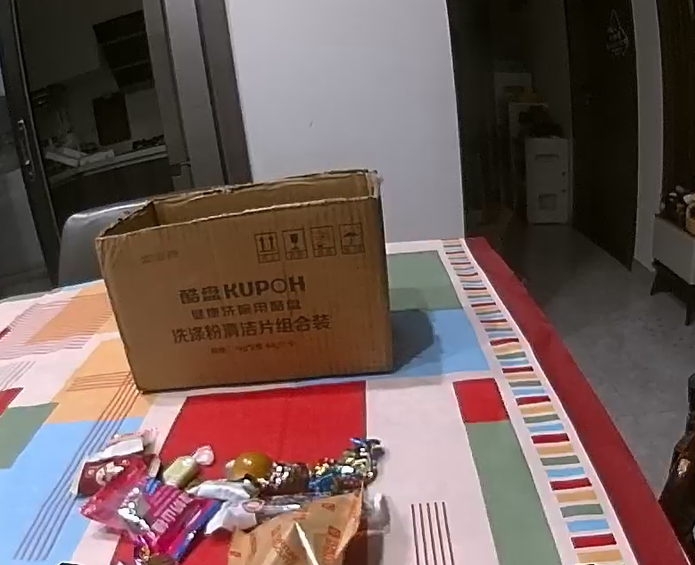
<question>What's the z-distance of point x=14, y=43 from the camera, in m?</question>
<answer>~1.49 meters.</answer>
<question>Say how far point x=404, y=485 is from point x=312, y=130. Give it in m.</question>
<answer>~1.34 meters.</answer>
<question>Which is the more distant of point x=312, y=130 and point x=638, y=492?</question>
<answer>Point x=312, y=130.</answer>
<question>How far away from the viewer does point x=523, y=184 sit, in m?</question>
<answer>~3.59 meters.</answer>
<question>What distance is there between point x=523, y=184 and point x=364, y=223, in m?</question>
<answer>~3.45 meters.</answer>
